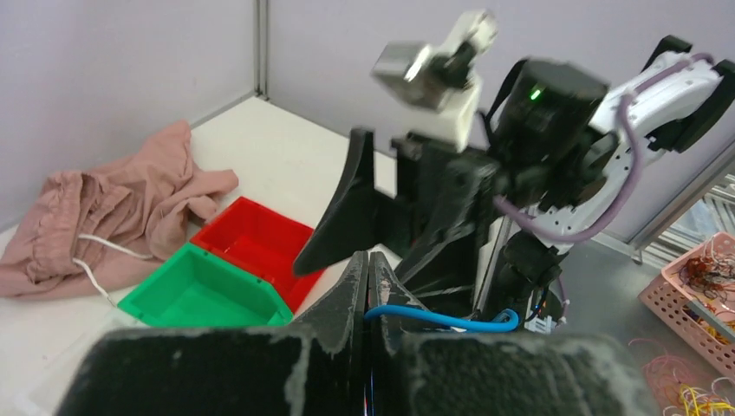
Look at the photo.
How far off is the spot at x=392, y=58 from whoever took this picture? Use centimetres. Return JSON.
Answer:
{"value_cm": 22.9}
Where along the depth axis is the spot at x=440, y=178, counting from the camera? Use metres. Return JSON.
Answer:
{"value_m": 0.235}
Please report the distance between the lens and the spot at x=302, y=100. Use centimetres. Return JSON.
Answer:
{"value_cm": 101.8}
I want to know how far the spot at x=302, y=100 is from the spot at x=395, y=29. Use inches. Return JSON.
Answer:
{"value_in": 13.1}
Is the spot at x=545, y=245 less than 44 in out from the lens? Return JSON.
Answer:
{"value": true}
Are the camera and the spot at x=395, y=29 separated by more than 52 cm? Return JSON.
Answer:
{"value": true}
